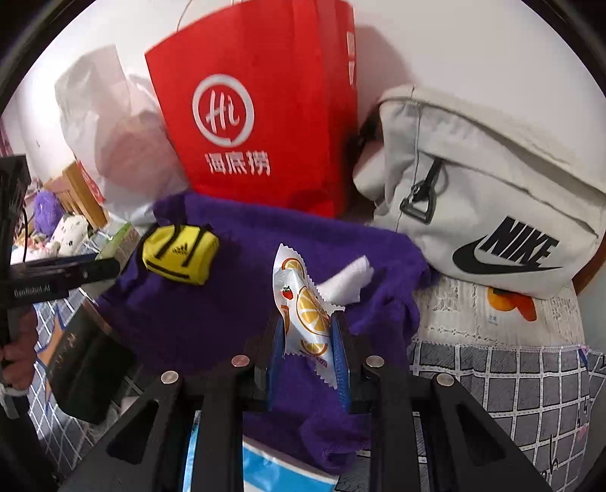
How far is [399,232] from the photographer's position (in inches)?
8.60

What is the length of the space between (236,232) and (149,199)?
0.554ft

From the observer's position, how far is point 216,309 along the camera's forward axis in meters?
0.218

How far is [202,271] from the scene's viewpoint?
233mm

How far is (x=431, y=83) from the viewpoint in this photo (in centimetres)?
19.6

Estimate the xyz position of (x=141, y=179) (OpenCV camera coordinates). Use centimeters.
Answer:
(-25.2, -11.8, 27.1)

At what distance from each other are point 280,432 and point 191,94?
32.9 centimetres

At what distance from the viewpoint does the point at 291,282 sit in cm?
11.9

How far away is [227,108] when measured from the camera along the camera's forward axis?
7.57 inches

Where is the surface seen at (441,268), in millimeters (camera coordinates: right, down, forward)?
(139, 12, 215)

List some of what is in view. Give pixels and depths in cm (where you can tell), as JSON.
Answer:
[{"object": "yellow pouch", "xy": [179, 254], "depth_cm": 24.9}, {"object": "white tissue", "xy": [349, 281], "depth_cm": 18.9}, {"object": "dark box", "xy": [87, 363]}, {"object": "white orange-print snack packet", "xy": [304, 307], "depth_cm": 11.1}, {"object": "beige Nike bag", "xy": [488, 196], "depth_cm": 15.0}]

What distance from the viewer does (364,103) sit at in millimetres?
246

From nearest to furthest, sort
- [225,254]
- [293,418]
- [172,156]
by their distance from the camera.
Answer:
[293,418] → [225,254] → [172,156]

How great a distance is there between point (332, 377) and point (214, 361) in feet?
0.405

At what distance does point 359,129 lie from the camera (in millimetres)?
248

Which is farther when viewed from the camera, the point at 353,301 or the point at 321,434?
the point at 353,301

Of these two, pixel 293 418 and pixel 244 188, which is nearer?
pixel 293 418

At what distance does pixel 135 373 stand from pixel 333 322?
22.5cm
